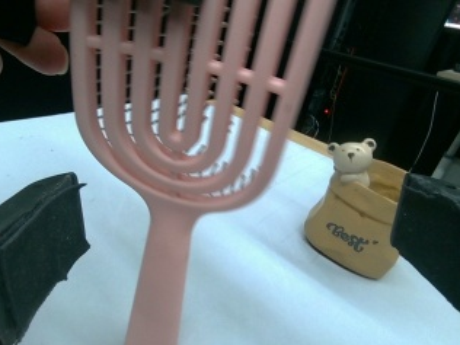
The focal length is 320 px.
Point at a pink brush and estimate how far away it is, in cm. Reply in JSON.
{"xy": [173, 44], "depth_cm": 10.1}
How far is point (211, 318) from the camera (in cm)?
21.1
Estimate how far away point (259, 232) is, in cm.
29.6
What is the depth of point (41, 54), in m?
0.133
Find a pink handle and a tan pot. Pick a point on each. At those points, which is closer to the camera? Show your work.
Pink handle: at (157, 299), depth ≈ 14.8 cm
Tan pot: at (348, 221), depth ≈ 24.9 cm
Comparison: 14.8 < 24.9
Closer: pink handle
